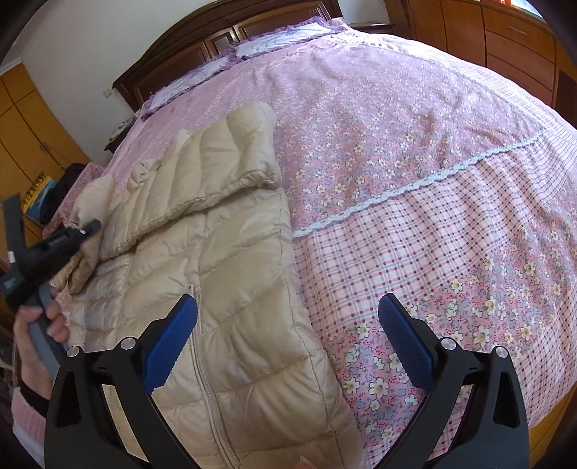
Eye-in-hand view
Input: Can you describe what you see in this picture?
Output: A puffy beige garment is spread out on a bed with a pink floral cover, with black and blue gripper jaws in the foreground and another gripper held by a hand on the left.
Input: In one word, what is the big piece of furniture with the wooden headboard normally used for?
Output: Sleeping
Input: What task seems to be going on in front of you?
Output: A puffy beige garment is being handled or folded on a bed.
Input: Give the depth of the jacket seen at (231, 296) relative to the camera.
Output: 147 mm
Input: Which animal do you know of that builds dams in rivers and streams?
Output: The beaver
